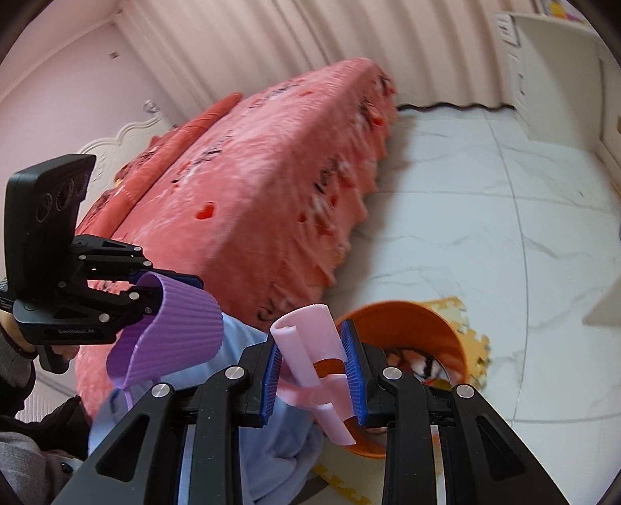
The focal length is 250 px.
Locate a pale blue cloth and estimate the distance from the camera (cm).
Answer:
(276, 453), 26.6 cm

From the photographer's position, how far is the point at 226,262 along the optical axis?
1.384 feet

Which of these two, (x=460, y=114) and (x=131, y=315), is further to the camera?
(x=460, y=114)

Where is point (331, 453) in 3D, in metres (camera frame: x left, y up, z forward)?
(-0.054, -0.493, 0.461)

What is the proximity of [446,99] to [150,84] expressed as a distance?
2.775m

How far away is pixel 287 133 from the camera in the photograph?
0.563 metres

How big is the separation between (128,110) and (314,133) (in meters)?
2.402

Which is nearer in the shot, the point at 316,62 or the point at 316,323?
the point at 316,323

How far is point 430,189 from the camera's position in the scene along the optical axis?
91.8 cm

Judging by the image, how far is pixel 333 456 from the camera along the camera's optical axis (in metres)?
0.453

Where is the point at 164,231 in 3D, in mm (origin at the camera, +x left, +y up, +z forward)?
(309, 49, 458)

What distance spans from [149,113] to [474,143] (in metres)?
2.818

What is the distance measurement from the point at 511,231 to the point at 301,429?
33.74 inches

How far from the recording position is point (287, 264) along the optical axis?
0.551 meters

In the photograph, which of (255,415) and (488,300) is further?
(488,300)

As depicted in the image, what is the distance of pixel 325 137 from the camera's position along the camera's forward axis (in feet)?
2.133

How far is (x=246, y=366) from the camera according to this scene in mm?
86

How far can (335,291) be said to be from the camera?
2.701ft
